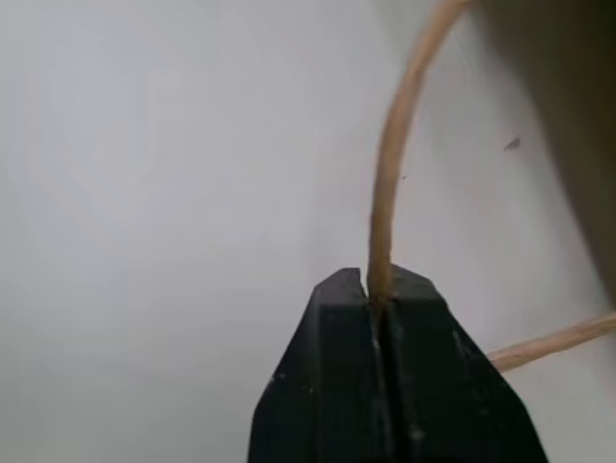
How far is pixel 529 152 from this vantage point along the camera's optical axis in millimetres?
152

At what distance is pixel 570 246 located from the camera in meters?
0.14

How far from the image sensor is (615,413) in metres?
0.12

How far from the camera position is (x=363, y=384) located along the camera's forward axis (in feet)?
0.22

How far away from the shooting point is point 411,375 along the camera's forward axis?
0.217 feet

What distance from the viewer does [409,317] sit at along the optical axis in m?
0.07

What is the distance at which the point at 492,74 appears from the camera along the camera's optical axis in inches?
6.24

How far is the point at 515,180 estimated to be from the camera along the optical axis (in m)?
0.15

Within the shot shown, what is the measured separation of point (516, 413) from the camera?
0.07 m

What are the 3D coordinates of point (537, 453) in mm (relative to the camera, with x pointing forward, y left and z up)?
(61, -25, -24)

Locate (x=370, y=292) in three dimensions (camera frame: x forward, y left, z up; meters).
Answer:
(0.083, -0.009, -0.009)
